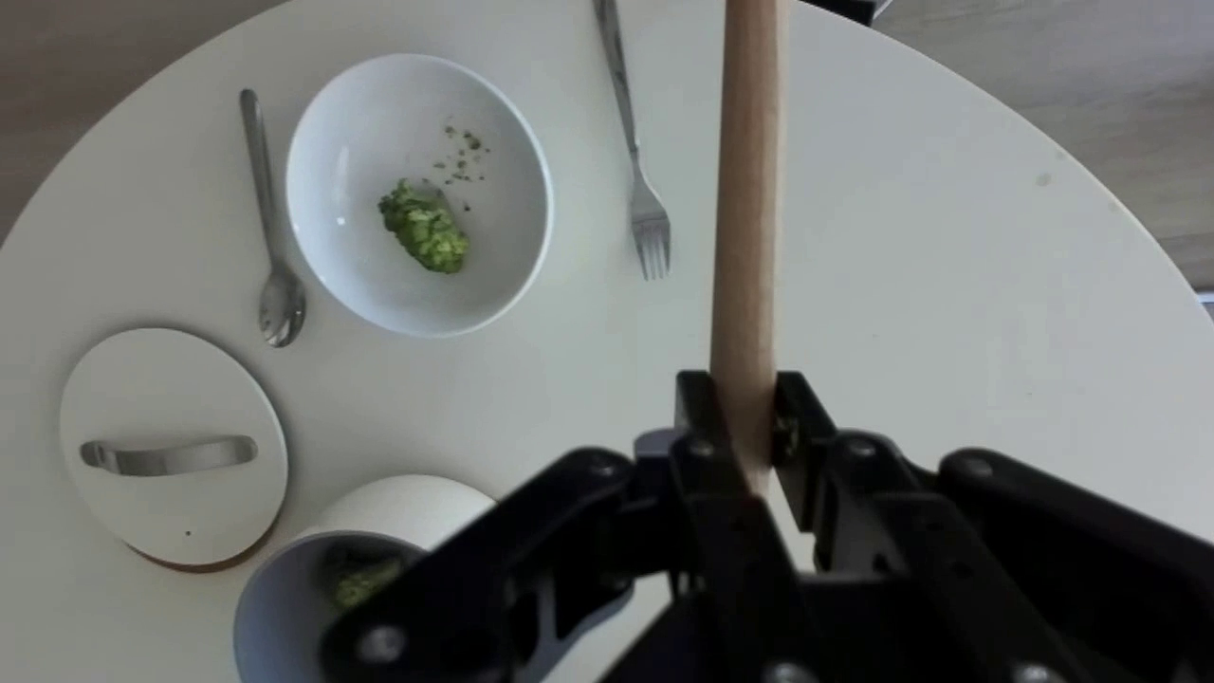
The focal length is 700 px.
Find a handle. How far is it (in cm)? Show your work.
Position in the image: (744, 243)
Opposite edges: (716, 245), (774, 247)
Size in the image = sqrt((774 - 716)^2 + (247 - 245)^2) = 58 px
True size: about 1.3 cm
Distance from the camera = focal length * true size / size in the image = 700 * 1.3 / 58 = 15.7 cm
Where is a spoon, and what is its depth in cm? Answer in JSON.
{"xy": [280, 311], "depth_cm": 51.6}
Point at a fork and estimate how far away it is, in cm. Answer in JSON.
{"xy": [651, 221], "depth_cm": 47.5}
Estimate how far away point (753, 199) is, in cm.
15.6
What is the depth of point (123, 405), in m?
0.563
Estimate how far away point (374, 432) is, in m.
0.547
